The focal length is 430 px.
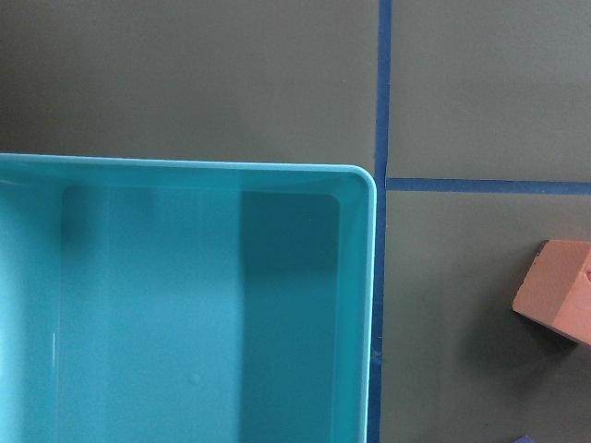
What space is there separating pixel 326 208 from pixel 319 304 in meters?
0.076

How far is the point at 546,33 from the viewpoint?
332 millimetres

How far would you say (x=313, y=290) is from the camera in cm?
33.8

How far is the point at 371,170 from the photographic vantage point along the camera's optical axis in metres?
0.338

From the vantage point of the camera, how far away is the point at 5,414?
0.981 feet

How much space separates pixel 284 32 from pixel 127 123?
14.3 centimetres

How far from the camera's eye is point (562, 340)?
338mm

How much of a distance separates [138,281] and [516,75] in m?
0.337

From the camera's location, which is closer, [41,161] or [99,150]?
[41,161]

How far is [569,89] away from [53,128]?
40.7 centimetres

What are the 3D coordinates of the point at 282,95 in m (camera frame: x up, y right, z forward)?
(0.101, -0.011, 0.338)

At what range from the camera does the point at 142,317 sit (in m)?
0.341

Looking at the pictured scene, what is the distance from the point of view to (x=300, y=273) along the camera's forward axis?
0.338m

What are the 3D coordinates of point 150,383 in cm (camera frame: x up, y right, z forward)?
(-12.7, -11.5, 34.2)

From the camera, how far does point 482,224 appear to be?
0.337 metres

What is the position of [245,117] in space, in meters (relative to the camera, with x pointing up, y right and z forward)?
(0.084, -0.040, 0.338)

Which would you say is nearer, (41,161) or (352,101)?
(41,161)

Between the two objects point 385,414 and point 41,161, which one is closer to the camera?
point 41,161

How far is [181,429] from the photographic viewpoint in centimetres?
34.2

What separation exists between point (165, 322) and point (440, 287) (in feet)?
0.719

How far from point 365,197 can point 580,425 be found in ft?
0.892
